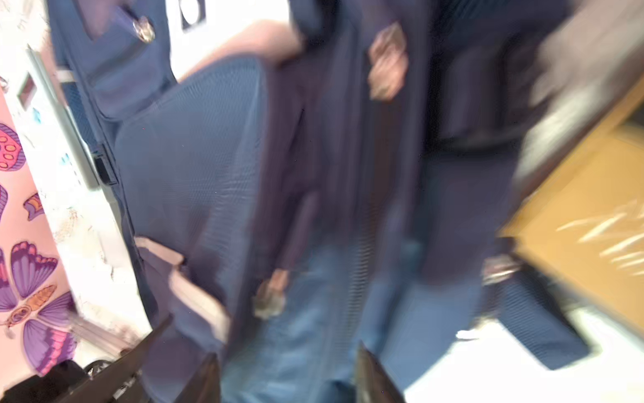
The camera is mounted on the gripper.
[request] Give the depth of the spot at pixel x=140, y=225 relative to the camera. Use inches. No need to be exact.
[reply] About 9 inches
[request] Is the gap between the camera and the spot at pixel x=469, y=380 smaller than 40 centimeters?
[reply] Yes
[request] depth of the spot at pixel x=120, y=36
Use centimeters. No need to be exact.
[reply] About 19 centimeters
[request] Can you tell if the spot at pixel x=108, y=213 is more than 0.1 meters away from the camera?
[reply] Yes
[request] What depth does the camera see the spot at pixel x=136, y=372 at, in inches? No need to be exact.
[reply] About 6 inches
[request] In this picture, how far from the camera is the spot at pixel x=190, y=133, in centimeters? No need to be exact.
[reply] About 15 centimeters
